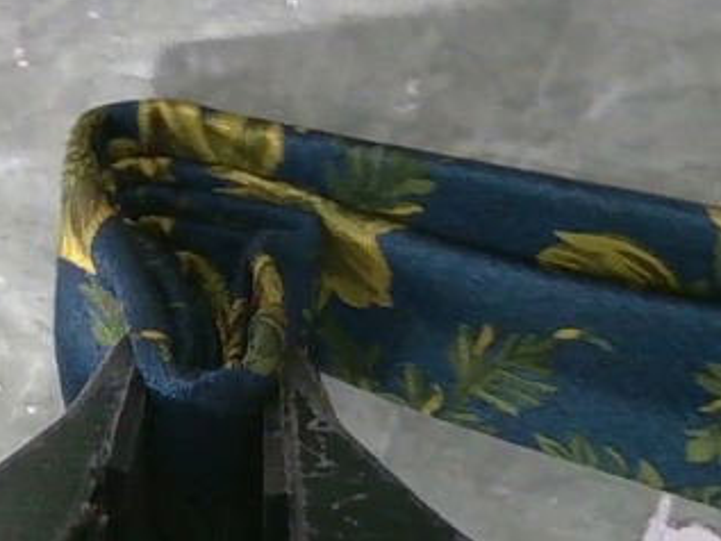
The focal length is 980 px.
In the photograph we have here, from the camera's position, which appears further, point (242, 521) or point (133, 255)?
point (133, 255)

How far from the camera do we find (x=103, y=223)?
15.4 cm

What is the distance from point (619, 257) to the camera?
0.15m

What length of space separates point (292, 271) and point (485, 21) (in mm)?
48

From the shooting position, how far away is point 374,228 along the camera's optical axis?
158 millimetres

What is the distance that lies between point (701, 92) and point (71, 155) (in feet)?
0.33

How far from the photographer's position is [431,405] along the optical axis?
16.9 cm

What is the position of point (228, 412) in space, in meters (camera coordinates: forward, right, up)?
(0.114, -0.016, -0.016)

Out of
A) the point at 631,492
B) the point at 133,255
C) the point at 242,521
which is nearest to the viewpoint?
the point at 242,521

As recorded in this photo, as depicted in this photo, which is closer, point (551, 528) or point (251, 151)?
point (251, 151)

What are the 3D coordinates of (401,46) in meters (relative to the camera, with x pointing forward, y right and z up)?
(0.151, 0.006, 0.034)

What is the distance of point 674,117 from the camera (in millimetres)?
142

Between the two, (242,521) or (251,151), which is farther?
(251,151)

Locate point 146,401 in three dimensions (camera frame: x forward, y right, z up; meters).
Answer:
(0.116, -0.026, -0.016)

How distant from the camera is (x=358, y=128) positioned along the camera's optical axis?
16.1cm

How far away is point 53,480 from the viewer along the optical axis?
0.09m

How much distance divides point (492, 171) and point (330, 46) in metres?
0.03

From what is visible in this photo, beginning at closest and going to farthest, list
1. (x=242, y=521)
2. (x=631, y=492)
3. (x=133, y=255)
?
(x=242, y=521) → (x=133, y=255) → (x=631, y=492)

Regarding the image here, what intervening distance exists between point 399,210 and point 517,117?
2.3 centimetres

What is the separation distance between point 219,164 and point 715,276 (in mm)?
80

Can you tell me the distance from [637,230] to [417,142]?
0.120 feet

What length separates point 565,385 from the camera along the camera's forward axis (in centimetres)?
15.6

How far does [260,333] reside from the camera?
134 millimetres
